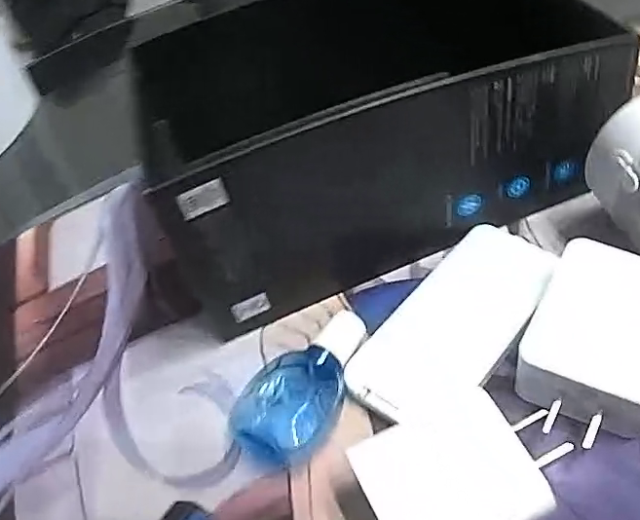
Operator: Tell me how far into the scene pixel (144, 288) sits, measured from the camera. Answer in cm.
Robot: 24.3 centimetres
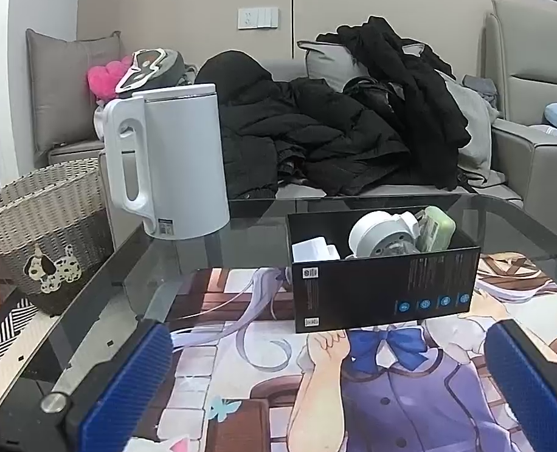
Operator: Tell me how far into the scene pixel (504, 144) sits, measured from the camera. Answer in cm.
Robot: 97.4 centimetres
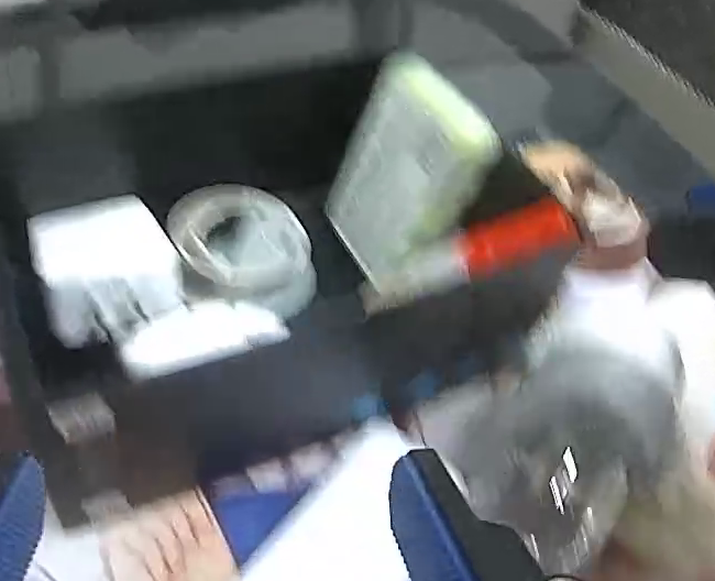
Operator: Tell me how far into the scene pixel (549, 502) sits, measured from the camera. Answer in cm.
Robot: 19.4 centimetres
